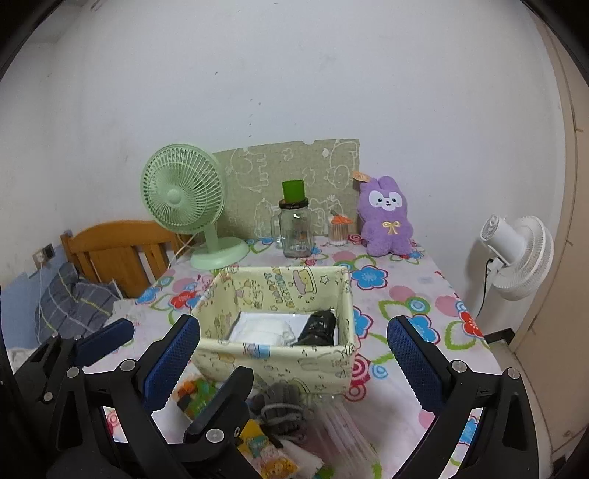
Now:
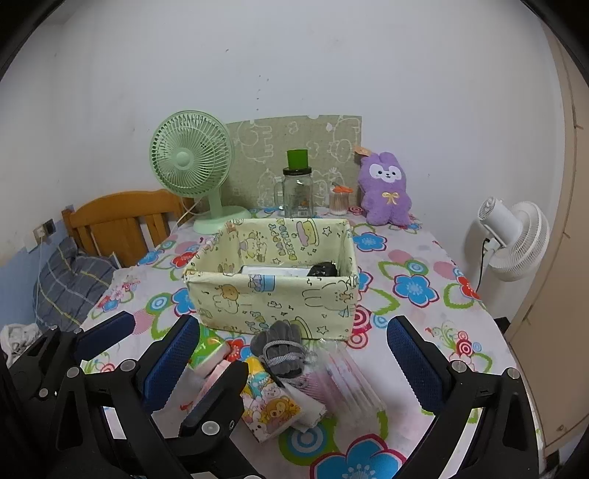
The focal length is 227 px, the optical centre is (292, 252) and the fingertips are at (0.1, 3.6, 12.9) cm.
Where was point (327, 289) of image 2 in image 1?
[322, 358]
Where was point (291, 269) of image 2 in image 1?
[289, 316]
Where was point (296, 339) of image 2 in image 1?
[294, 399]
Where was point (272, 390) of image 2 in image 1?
[271, 451]
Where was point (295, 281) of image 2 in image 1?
[289, 352]
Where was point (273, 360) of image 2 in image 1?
[271, 420]
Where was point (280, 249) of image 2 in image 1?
[277, 297]
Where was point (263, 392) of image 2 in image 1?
[262, 453]
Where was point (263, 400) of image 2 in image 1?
[263, 460]
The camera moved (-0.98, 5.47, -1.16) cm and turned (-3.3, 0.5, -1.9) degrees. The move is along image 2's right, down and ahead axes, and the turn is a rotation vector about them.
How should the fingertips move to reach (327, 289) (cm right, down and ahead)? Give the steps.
Match in image 1: (322, 358)
Lens distortion: too large to triangulate
Depth ~ 21.5 cm
Right of the camera = (x - centre x) * depth / focal length = (327 - 292) * 21.5 / 227 = 3.3 cm
Down from the camera = (y - centre y) * depth / focal length = (289 - 252) * 21.5 / 227 = 3.5 cm
From the fingertips = (right, down, depth) - fingertips = (3.3, 3.5, 21.5) - (0.1, 3.6, 12.9) = (3.2, -0.1, 8.6) cm
If I closed now, would that point be between the fingertips? no
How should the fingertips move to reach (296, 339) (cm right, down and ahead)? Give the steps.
Match in image 1: (294, 399)
Lens distortion: too large to triangulate
Depth ~ 22.3 cm
Right of the camera ~ 0.4 cm
Down from the camera ~ 9.0 cm
From the fingertips = (right, down, depth) - fingertips = (0.4, 9.0, 22.3) - (0.1, 3.6, 12.9) = (0.3, 5.4, 9.4) cm
If I closed now, would that point be between the fingertips? no
